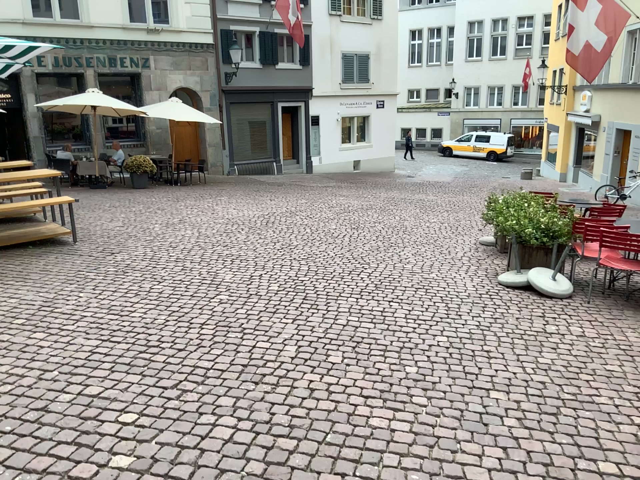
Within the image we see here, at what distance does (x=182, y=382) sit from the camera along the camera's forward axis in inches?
131

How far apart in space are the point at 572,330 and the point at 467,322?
881 mm

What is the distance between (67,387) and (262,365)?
122 cm

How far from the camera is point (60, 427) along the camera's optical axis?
9.00ft

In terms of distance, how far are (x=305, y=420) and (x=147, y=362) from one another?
1.29m

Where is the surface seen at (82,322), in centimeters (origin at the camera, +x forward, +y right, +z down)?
(440, -192, 68)

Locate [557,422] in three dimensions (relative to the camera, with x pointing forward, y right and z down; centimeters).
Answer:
(299, 137, 103)

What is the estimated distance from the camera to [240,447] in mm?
2621

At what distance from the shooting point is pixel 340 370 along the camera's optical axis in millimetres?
3627

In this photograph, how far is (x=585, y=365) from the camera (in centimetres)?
385

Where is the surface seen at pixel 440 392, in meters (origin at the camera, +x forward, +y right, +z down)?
(3.32, 0.78, 0.95)

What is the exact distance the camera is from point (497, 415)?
10.00 ft

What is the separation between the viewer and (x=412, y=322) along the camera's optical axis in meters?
4.68

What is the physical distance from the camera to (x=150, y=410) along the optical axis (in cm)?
295

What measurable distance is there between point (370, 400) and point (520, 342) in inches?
66.5

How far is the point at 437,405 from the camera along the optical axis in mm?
3145
